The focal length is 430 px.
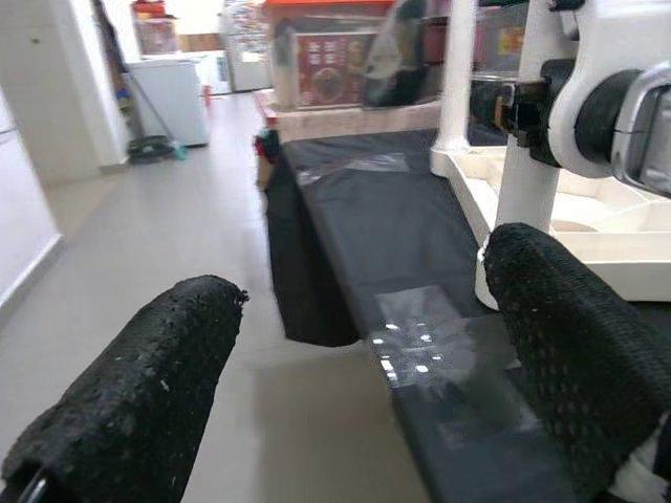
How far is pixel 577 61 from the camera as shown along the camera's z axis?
20.6 centimetres

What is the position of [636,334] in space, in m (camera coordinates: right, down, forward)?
(0.044, 0.012, 0.061)

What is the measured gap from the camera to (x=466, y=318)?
1.047 ft

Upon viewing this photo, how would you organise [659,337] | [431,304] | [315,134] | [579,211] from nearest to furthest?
1. [659,337]
2. [431,304]
3. [579,211]
4. [315,134]

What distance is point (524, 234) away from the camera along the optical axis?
0.088m

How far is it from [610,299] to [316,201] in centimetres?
49.2

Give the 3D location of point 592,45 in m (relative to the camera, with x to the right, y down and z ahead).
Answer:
(0.121, -0.095, 0.197)

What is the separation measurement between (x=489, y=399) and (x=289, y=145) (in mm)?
671

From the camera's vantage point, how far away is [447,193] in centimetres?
54.7

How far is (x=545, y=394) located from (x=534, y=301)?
17mm

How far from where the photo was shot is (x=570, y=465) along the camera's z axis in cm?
6.9

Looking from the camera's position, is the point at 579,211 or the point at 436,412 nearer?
the point at 436,412

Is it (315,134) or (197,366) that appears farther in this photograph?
(315,134)

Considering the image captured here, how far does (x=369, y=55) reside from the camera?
1.142 meters

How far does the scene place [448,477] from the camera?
207 millimetres

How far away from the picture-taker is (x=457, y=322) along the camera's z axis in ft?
1.036

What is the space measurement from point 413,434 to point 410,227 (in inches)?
10.41

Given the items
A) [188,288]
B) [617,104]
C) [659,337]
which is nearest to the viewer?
[659,337]

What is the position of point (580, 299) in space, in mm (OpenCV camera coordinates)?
(41, 8, 70)

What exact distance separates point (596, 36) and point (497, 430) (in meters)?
0.202

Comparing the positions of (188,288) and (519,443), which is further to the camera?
(519,443)

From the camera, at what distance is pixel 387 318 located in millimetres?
326

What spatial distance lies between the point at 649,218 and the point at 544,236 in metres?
0.401
